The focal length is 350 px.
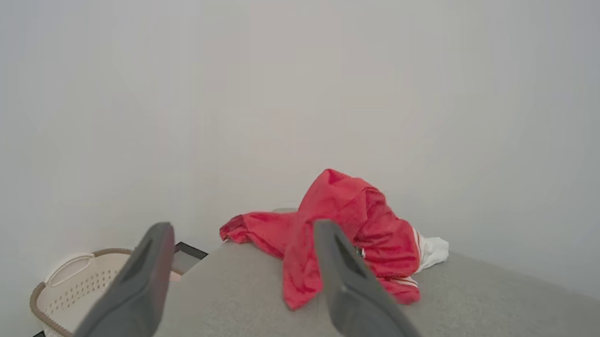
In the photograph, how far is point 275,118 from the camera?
750 millimetres

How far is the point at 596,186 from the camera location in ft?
1.94

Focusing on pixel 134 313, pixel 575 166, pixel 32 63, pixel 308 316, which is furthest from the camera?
pixel 575 166

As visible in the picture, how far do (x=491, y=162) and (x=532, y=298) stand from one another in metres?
0.32

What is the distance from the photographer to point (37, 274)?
0.58 meters

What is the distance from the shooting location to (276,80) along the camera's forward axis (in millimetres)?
722

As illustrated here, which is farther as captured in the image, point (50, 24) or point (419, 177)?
point (419, 177)

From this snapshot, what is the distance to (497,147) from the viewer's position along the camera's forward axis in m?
0.64

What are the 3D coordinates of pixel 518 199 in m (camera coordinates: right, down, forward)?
(0.364, 0.052, 0.639)

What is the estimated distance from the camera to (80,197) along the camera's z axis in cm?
62.3

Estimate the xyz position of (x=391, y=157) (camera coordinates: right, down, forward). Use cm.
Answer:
(17.1, -2.2, 70.5)

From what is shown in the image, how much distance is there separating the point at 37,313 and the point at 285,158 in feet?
1.84

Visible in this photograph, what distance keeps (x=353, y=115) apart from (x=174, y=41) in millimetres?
406

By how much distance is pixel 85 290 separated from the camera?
24.90 inches

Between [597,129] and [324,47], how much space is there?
44.6 cm

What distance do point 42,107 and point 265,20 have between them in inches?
17.07

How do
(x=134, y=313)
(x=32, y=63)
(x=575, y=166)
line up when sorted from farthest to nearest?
(x=575, y=166) → (x=32, y=63) → (x=134, y=313)

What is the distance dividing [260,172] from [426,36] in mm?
423

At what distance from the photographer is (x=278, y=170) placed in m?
0.79

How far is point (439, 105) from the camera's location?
25.61 inches

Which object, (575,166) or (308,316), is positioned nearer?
(308,316)

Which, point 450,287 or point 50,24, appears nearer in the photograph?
point 450,287

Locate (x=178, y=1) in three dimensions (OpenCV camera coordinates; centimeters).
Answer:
(-25.0, -34.6, 69.6)
